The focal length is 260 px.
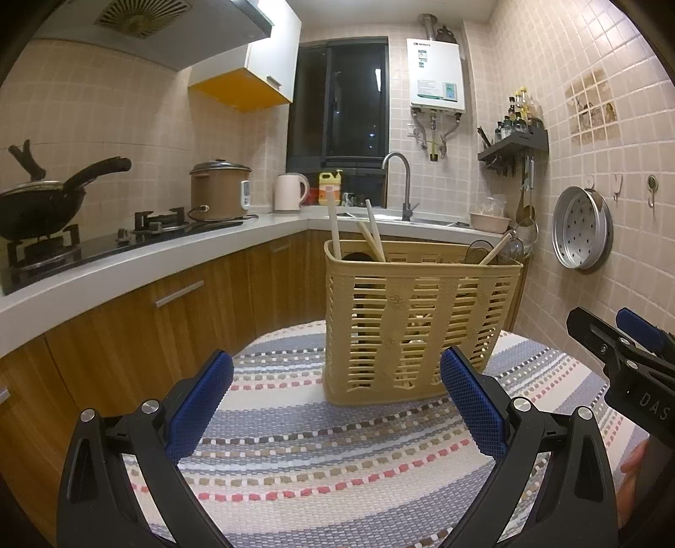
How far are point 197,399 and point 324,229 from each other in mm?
1084

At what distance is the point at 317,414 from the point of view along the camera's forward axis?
0.22m

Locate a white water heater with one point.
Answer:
(435, 76)

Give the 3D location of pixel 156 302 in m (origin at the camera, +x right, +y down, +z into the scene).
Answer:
(-0.335, 0.041, 0.392)

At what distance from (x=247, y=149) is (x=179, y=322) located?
1.35 m

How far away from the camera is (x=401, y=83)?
1325mm

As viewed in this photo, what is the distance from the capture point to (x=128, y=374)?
1.059ft

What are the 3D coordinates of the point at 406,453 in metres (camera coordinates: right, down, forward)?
(0.058, 0.148, 0.180)

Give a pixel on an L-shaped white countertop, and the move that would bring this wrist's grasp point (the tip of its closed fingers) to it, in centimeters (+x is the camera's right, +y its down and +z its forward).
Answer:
(139, 270), offset (-33.2, -5.1, 21.1)

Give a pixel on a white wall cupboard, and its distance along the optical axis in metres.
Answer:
[262, 63], 0.882 metres

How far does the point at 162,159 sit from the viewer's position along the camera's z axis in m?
0.86

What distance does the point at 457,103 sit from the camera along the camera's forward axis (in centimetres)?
117.8

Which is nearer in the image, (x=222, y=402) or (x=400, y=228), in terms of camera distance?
(x=222, y=402)

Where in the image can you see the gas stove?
[47, 253]

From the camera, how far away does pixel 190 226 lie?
2.238 ft

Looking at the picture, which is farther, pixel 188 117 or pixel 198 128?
pixel 198 128

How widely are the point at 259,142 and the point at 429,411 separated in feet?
5.38

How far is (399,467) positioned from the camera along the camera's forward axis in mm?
167

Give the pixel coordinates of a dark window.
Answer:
(342, 97)

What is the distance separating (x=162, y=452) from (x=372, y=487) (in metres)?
0.17

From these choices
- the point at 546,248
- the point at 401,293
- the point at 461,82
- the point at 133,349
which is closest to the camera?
the point at 401,293

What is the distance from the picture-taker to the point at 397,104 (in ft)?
4.54
